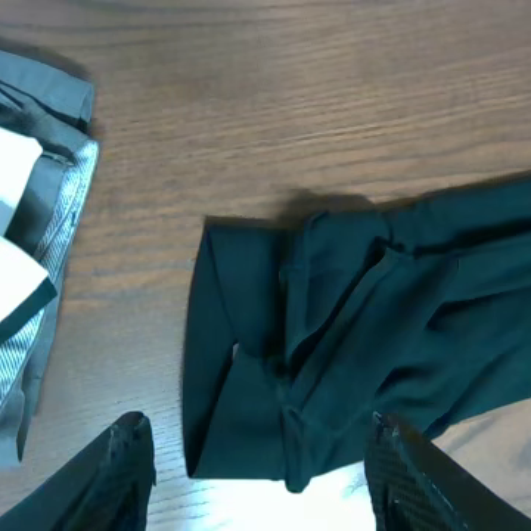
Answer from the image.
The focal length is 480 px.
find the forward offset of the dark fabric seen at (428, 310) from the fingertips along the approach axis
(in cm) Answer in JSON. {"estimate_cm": 23.9}
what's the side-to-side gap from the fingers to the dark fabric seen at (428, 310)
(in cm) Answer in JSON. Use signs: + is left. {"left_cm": -12.7}
